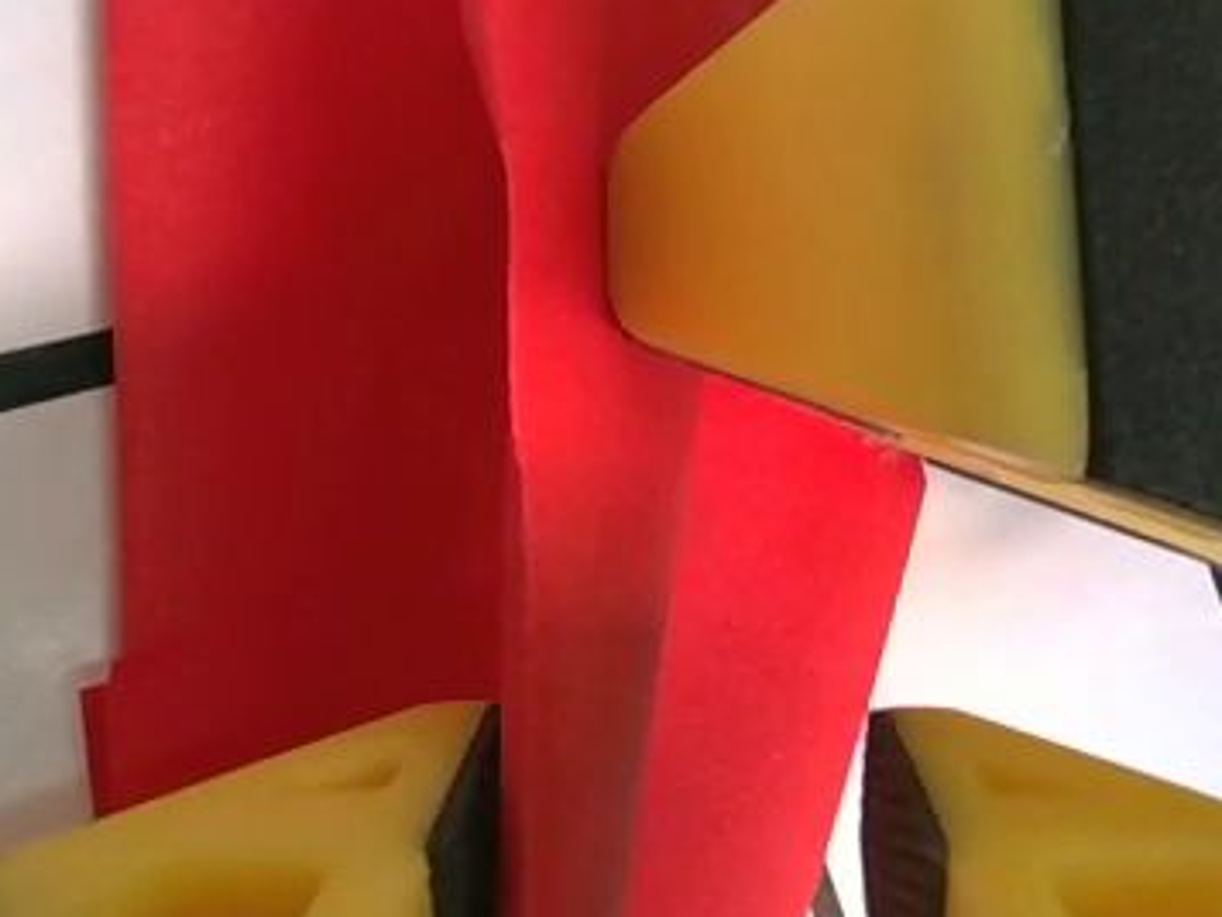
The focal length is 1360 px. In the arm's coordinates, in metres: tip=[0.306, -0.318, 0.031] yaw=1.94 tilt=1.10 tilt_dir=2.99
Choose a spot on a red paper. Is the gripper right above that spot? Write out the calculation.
Red paper: pixel (413, 485)
Going straight down, the gripper lands at: (690, 767)
Offset right in the image: about -0.010 m
Offset up in the image: about 0.022 m
Image right, in the arm's axes = (cos(yaw), sin(yaw)) = (cos(1.94), sin(1.94)) = (-0.361, 0.933)
Image up, in the arm's axes = (-sin(yaw), cos(yaw)) = (-0.933, -0.361)
Move = offset right * image right + offset up * image up = -0.010 * (-0.361, 0.933) + 0.022 * (-0.933, -0.361) = (-0.017, -0.017) m
Target = tip + move = (0.306, -0.318) + (-0.017, -0.017) = (0.289, -0.335) m
Length of the move = sqrt((-0.017)^2 + (-0.017)^2) = 0.024 m
Lined up (within 0.02 m)? 0.024 >= 0.02, so no
